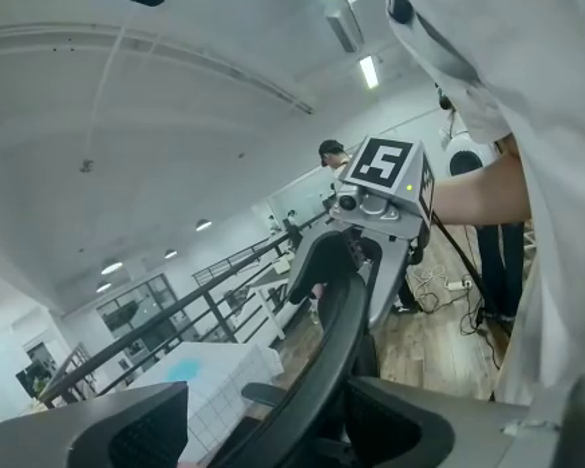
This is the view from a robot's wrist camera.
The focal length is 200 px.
**Question:** I'd like to know which is nearer the camera: the surface at <249, 223> or the surface at <103, 256>.
**Answer:** The surface at <103, 256>.

**Question:** Can you measure the surface at <430, 360> to the surface at <93, 242>? Give it in meters.
**Answer:** 5.89 m.

**Question:** the camera and the surface at <166, 127> more than 1.7 m apart?
**Answer:** Yes.

**Question:** In three-dimensional space, how far apart are the surface at <103, 256> and the surface at <123, 158>? Give it in meters.
**Answer:** 3.28 m.

**Question:** Give me the range from the camera to the surface at <311, 145>. Give it in meters.
**Answer:** 5.16 m.

**Question:** Tell me how far into the scene the surface at <430, 360> sits, measured from the camera. Give it in meters.
**Answer:** 1.07 m.

**Question:** Estimate how far from the lens the surface at <93, 242> is. Give it in meters.
**Answer:** 3.30 m.

